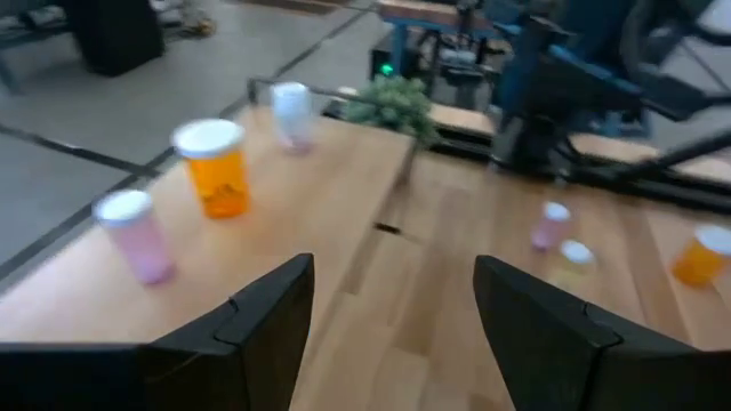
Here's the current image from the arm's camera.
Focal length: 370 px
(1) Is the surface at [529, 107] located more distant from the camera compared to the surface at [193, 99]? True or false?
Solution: False
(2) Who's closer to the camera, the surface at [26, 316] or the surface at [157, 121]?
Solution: That would be the surface at [26, 316].
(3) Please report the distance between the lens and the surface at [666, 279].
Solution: Roughly 0.46 meters.
